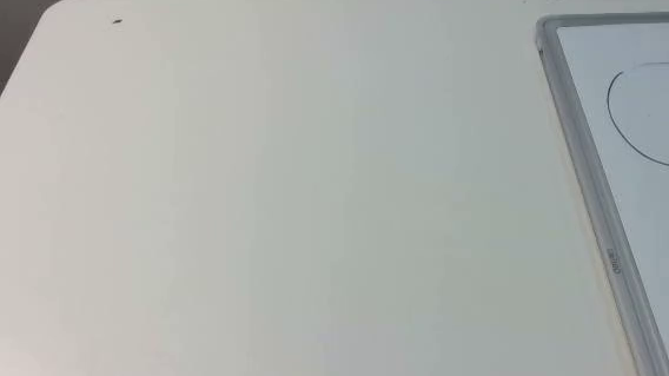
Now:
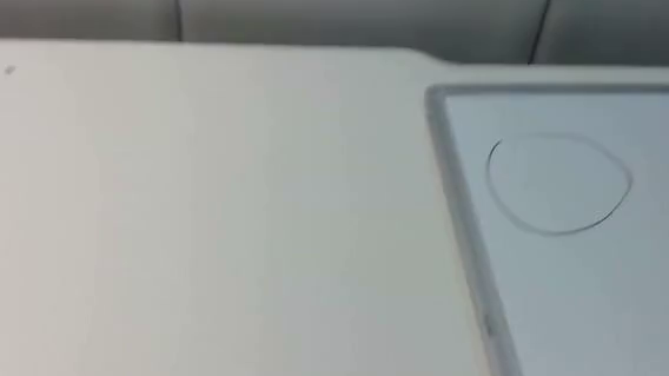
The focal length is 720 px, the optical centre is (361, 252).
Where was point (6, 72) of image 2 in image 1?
[113, 23]
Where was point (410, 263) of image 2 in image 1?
[526, 202]
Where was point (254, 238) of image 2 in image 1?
[364, 181]
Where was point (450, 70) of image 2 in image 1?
[562, 0]
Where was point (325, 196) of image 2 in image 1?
[434, 136]
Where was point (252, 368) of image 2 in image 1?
[369, 308]
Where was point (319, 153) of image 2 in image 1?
[426, 94]
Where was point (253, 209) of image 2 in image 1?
[362, 152]
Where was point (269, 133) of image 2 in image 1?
[373, 76]
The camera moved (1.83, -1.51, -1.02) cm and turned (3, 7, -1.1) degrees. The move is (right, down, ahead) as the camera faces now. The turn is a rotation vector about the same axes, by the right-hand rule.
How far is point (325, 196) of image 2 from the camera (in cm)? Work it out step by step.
Match in image 1: (434, 136)
Lens distortion: small
Corrected for the turn = (434, 136) rotated by (-3, -7, 1.1) degrees = (347, 175)
Disparity in x = 347 − 325 = 22 px
Pixels from centre = 347 − 361 = -14 px
Depth = (focal length × move right − pixels from centre × move ahead) ÷ disparity = (720 × 1.83 − (-14) × (-1.02)) ÷ 22 = (1317.6 − 14.28) ÷ 22 = 1303.32 ÷ 22 = 59.2 cm
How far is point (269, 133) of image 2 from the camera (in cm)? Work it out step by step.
Match in image 1: (373, 76)
Lens distortion: small
Corrected for the turn = (373, 76) rotated by (-3, -7, 1.1) degrees = (288, 114)
Disparity in x = 288 − 269 = 19 px
Pixels from centre = 288 − 361 = -73 px
Depth = (focal length × move right − pixels from centre × move ahead) ÷ disparity = (720 × 1.83 − (-73) × (-1.02)) ÷ 19 = (1317.6 − 74.46) ÷ 19 = 1243.14 ÷ 19 = 65.4 cm
